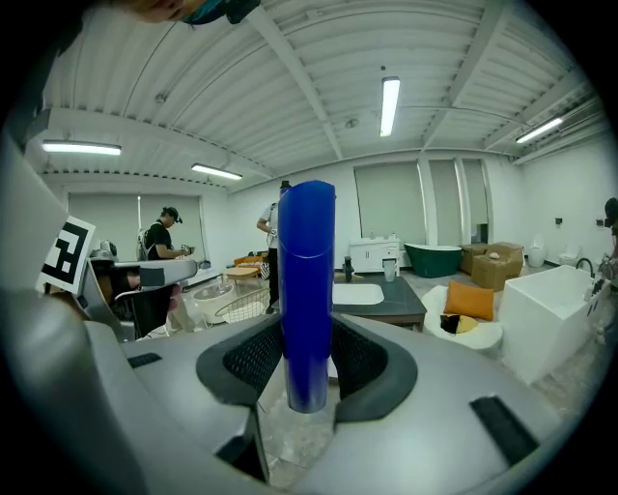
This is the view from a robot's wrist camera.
The real-world distance between the point at (x=372, y=130) and the upright blue bottle at (x=306, y=280) is approximately 3.1 m.
From the lens, the point at (x=372, y=130) is about 2.1 m away.
Of the two, the upright blue bottle at (x=306, y=280) and the point at (x=259, y=254), the one nearest the camera is the upright blue bottle at (x=306, y=280).
In this photo, of the point at (x=419, y=191) and the point at (x=210, y=185), the one closer to the camera is the point at (x=419, y=191).
The image puts the point at (x=444, y=234) at a depth of 2.5 m.
From the camera's viewpoint, the farther of the point at (x=230, y=251) and the point at (x=327, y=164) is the point at (x=230, y=251).
The point at (x=259, y=254) and the point at (x=419, y=191) are 4.4 m apart.
Taking depth into account, the point at (x=230, y=251) and the point at (x=327, y=164) are 3.8 m apart.
